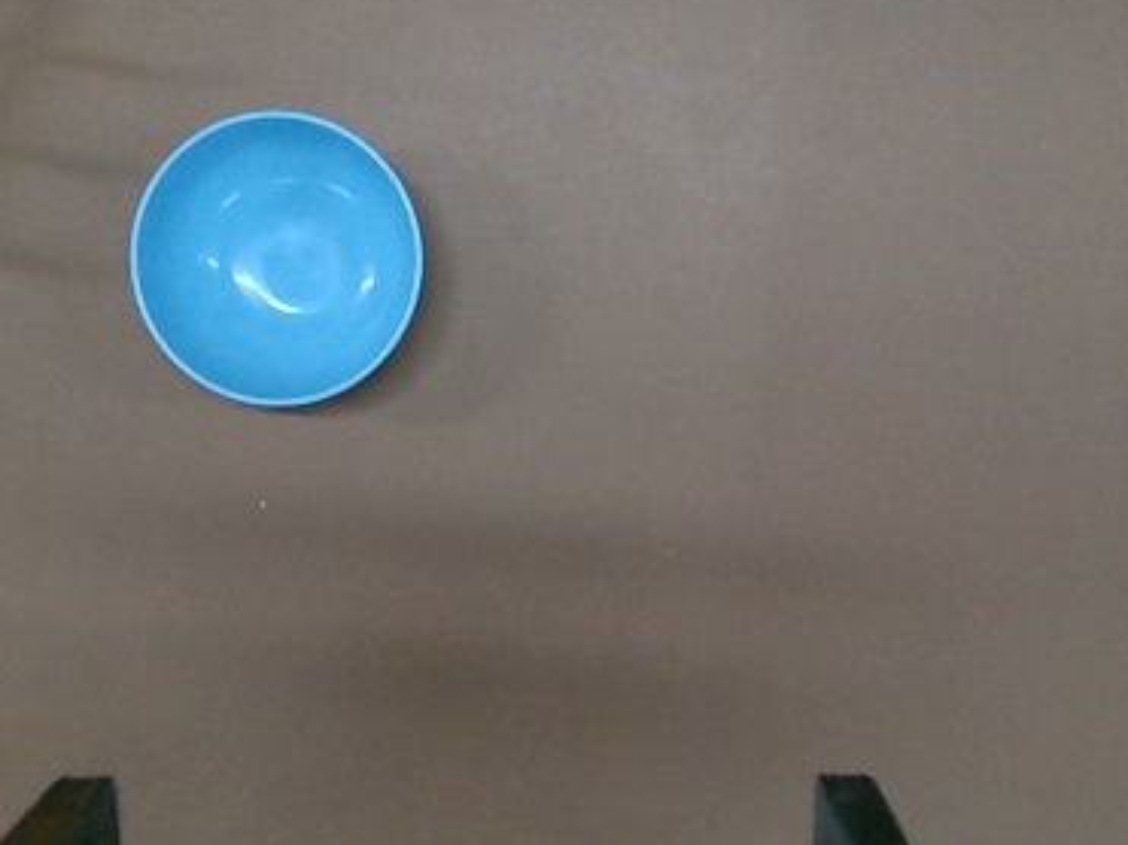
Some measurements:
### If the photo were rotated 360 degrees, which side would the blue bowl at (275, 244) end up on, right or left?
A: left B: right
A

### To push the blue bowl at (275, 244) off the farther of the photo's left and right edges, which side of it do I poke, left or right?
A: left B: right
A

